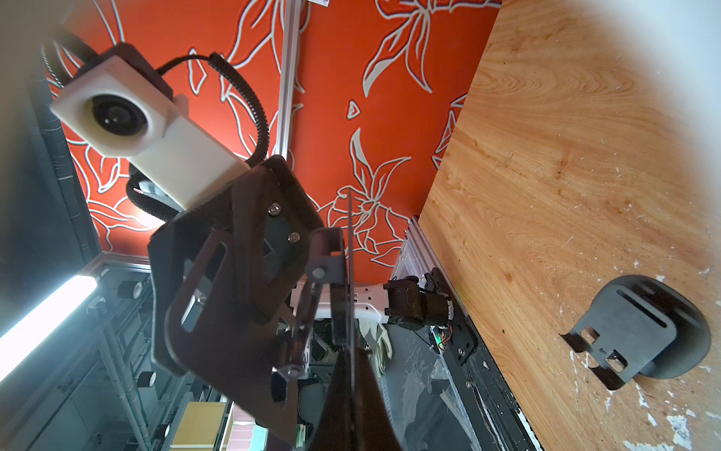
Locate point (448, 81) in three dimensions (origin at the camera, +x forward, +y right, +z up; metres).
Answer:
(0.631, 0.239, 0.323)

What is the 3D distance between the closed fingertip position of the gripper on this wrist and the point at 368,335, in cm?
94.7

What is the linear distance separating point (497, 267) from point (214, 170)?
1.478 feet

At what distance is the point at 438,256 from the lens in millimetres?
627

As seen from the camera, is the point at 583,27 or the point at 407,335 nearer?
the point at 583,27

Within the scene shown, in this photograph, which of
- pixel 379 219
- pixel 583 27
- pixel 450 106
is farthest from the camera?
pixel 379 219

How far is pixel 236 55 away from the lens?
56.7 cm

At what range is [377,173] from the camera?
734mm

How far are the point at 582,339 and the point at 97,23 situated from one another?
0.96 metres

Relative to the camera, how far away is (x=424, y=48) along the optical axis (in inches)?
23.42

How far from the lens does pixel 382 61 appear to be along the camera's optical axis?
0.60 m

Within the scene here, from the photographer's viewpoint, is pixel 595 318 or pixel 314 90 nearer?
pixel 595 318

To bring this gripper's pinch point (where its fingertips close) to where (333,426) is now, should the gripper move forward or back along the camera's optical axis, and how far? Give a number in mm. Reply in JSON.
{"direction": "back", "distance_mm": 34}

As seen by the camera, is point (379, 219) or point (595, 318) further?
point (379, 219)

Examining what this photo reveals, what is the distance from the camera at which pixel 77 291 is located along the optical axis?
668mm

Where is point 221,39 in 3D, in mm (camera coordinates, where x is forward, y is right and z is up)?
(552, -288, 368)

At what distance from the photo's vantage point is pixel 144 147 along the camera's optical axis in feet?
0.48

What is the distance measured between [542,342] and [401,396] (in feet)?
1.61

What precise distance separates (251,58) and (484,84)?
1.698ft

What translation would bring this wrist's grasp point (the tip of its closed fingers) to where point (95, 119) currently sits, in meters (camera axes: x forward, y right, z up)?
(0.042, -0.141, 0.102)

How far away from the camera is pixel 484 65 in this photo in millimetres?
552

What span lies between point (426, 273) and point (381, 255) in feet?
0.91

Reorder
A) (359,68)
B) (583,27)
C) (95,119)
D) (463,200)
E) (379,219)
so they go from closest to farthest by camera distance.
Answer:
(95,119), (583,27), (463,200), (359,68), (379,219)

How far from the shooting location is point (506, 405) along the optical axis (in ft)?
1.25

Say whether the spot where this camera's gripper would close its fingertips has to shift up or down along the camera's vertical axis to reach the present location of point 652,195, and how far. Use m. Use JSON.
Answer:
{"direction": "up", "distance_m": 0.074}

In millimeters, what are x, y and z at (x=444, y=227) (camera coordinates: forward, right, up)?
(617, 225, -16)

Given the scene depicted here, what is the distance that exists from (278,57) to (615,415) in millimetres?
757
